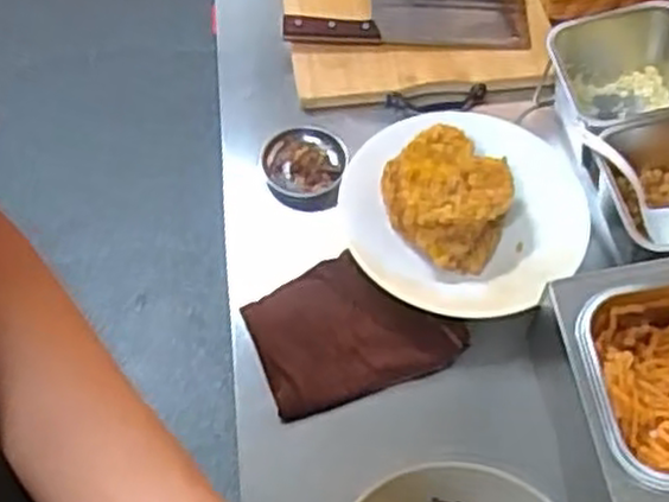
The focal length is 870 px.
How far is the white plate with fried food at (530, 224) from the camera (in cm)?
85.2
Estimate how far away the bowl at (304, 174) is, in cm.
95.6
